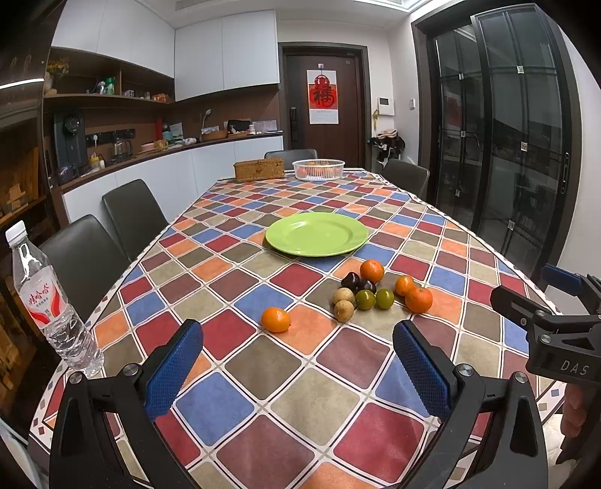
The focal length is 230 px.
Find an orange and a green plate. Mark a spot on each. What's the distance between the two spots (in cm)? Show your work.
Orange: pixel (370, 270), depth ~ 34.5 cm
Green plate: pixel (307, 233), depth ~ 52.3 cm
Difference across the image ~ 11.6 cm
Depth difference = 52.3 - 34.5 = 17.8 cm
Straight-line distance = sqrt(difference across the image**2 + depth difference**2) = sqrt(11.6**2 + 17.8**2) = 21.2 cm
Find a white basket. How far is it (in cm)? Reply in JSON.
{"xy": [311, 170], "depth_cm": 101.6}
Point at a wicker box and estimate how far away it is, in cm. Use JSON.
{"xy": [268, 169], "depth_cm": 111.1}
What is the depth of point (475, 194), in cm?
131.9
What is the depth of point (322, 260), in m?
0.429
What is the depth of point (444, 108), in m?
1.401
